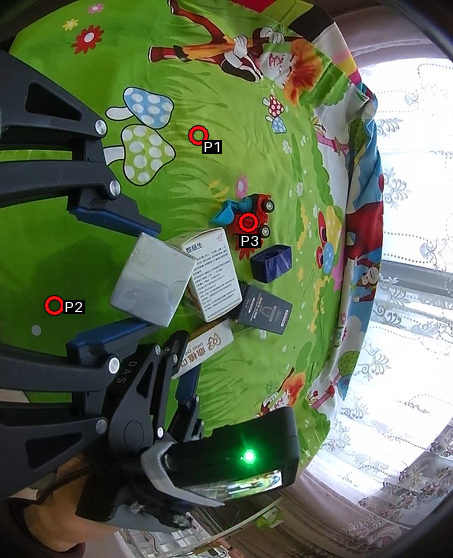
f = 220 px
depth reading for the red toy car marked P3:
196 millimetres
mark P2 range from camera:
139 millimetres
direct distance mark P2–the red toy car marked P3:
185 millimetres
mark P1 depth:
178 millimetres
